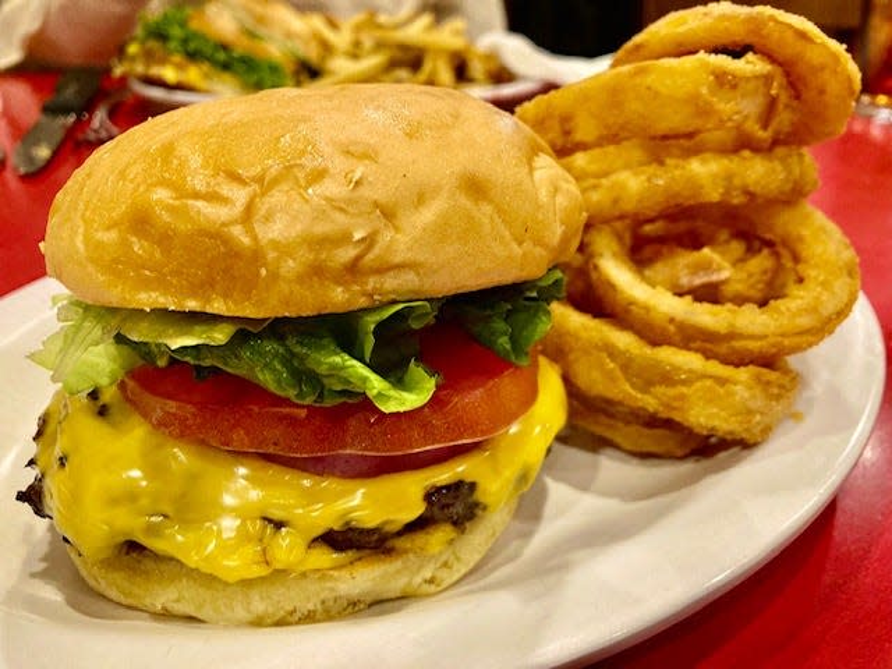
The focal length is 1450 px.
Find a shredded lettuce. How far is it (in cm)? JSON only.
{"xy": [298, 344], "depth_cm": 28.6}
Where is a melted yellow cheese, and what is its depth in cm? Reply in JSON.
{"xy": [250, 492], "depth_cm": 29.4}
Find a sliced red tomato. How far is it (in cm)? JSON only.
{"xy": [343, 425], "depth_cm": 29.7}
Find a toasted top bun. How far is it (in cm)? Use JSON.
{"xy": [311, 205], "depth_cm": 27.9}
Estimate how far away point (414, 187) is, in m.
0.286
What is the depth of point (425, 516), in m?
0.304
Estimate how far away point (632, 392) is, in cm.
34.2
